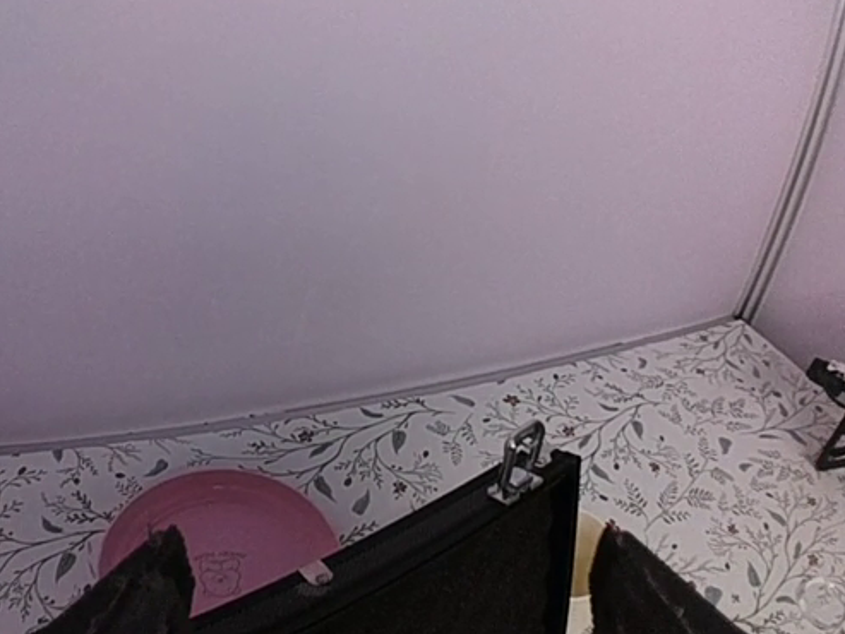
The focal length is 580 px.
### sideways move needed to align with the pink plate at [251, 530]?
Just about 0.120m to the left.

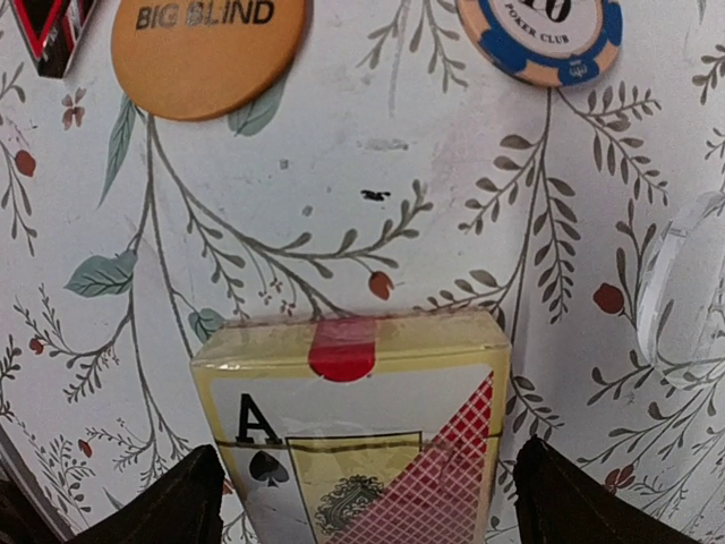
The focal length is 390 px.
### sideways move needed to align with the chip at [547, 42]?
Just about 0.038m to the right.

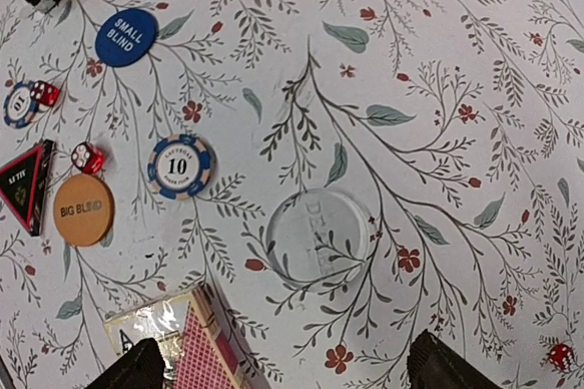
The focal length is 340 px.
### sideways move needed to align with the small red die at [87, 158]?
Just about 0.123m to the left.

